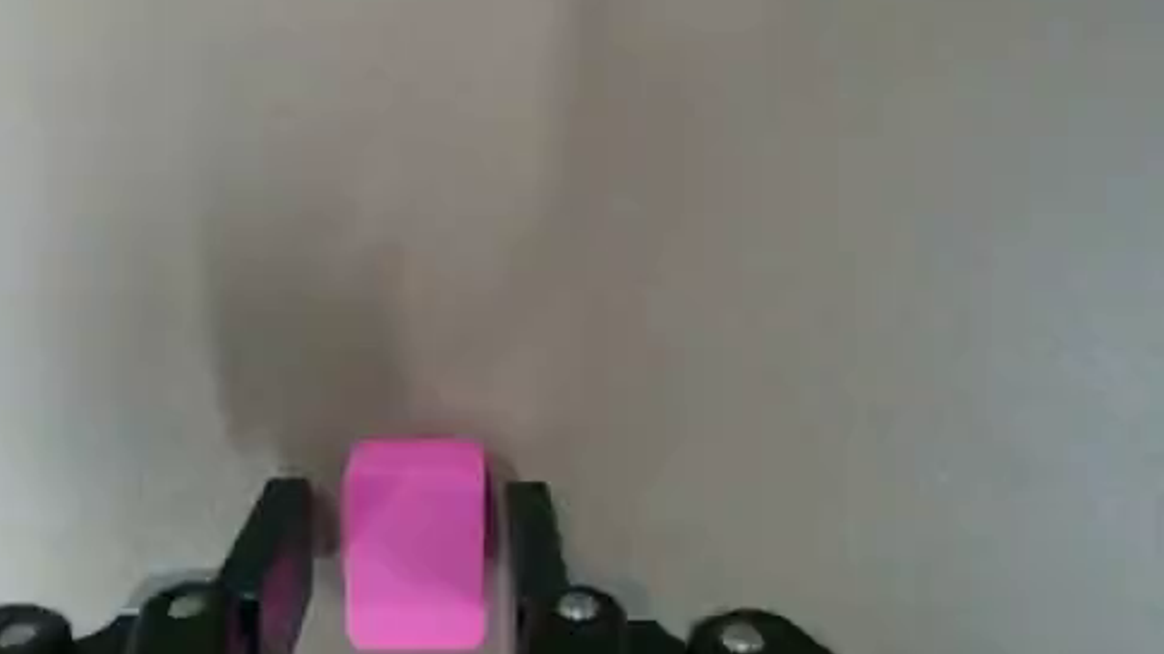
[request] I'd like the distance from the camera to the pink block near [415, 494].
[reply] Roughly 5.9 inches.
[request] How wide is the pink block near [415, 494], so I know how far to open the claw?
[reply] Approximately 0.9 inches.
[request] Could you tell me how long the pink block near [415, 494] is in the real world?
[reply] close to 1.3 inches
